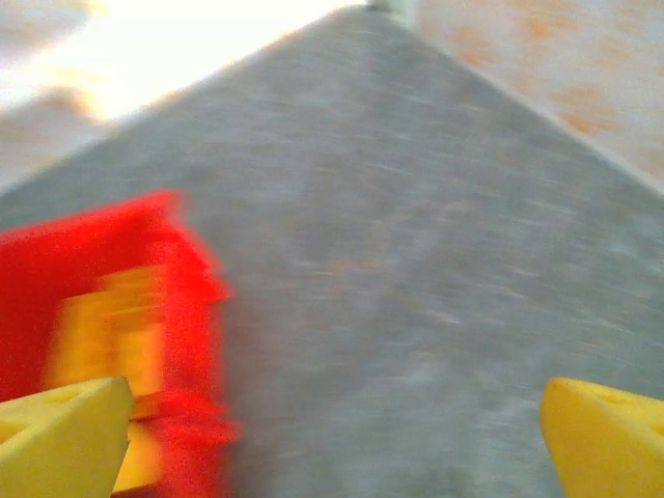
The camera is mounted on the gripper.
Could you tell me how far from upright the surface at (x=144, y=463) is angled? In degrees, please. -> 67
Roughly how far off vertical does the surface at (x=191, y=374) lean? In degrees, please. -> 8
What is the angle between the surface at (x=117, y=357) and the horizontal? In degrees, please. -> 15
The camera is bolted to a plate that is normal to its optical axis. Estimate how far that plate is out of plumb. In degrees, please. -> 57
